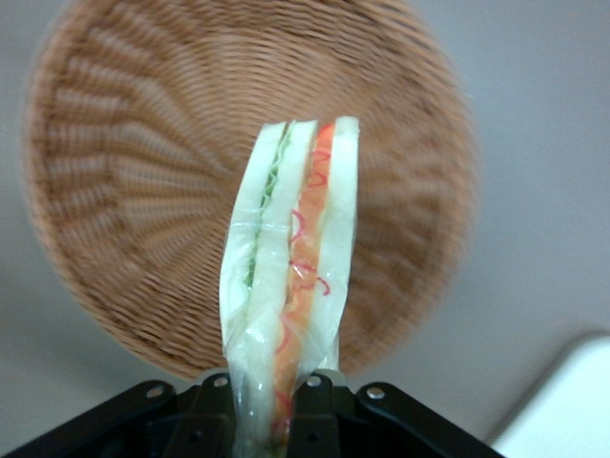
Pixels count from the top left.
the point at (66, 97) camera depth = 24.7 centimeters.
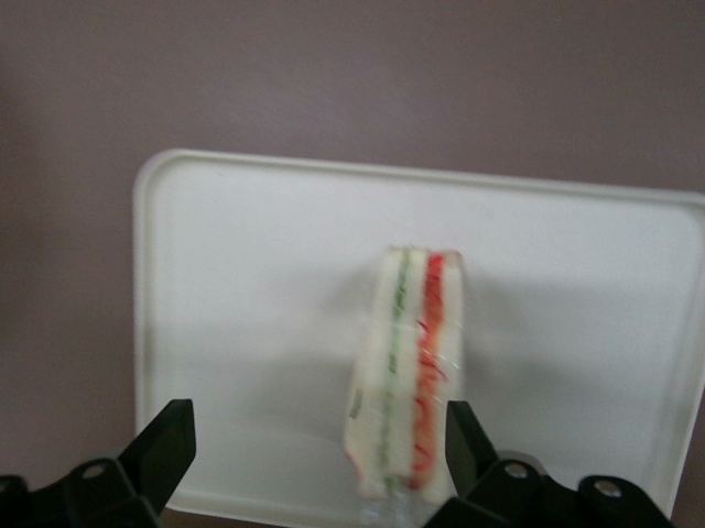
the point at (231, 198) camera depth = 28.5 centimeters.
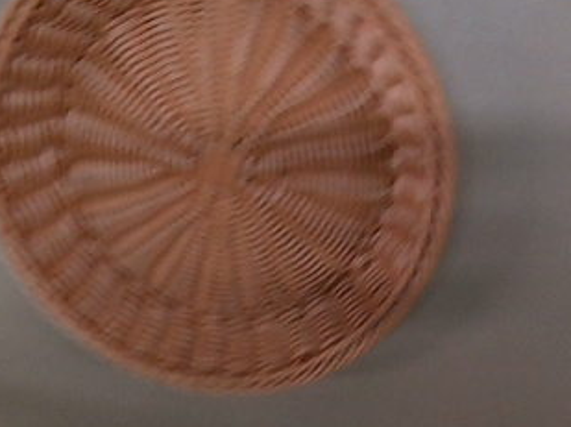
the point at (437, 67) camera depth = 45.6 centimeters.
